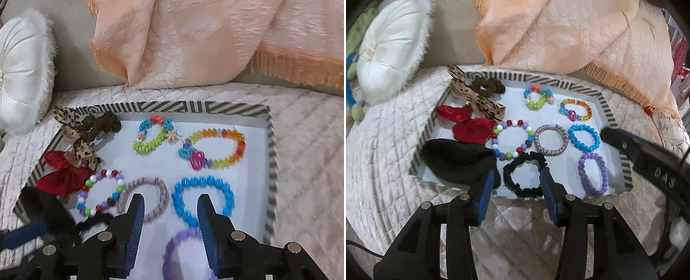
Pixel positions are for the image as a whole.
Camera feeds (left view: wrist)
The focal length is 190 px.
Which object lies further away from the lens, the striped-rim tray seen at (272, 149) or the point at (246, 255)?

the striped-rim tray seen at (272, 149)

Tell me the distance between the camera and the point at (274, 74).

25.8 centimeters

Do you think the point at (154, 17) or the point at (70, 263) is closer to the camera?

the point at (70, 263)

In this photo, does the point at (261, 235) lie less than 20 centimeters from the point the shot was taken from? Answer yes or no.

yes

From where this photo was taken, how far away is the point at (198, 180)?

19.9 centimeters

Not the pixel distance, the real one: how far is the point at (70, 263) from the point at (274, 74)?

32.5 centimeters

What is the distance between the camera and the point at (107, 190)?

22.9 centimeters

